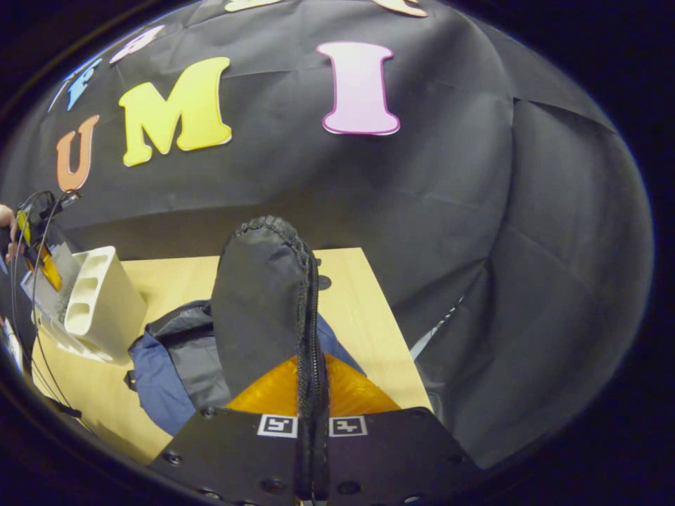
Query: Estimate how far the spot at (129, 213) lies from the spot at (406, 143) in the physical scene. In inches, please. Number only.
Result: 32.4
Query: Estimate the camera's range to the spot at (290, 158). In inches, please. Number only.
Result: 19.7
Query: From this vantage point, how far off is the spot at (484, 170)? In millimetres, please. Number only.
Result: 536
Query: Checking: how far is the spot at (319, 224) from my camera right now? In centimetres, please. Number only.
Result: 64.1
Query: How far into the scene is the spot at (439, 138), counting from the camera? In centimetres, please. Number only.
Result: 48.7
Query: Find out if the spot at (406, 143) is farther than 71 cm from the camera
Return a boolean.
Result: false
